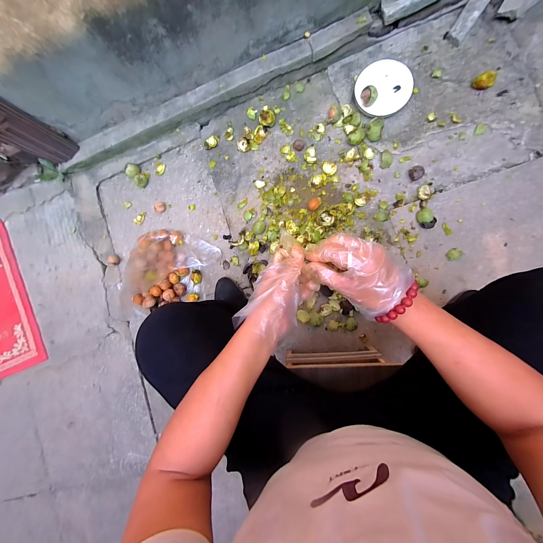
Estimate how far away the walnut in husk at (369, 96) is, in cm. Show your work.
Endpoints: (368, 85), (368, 106)
Physical size ≈ 6.5 cm
Apparent size = 106 - 85 = 21 px
Focal length ≈ 230 px
Depth = focal length × physical size / apparent size = 230 × 6.5 / 21 = 71.2 cm
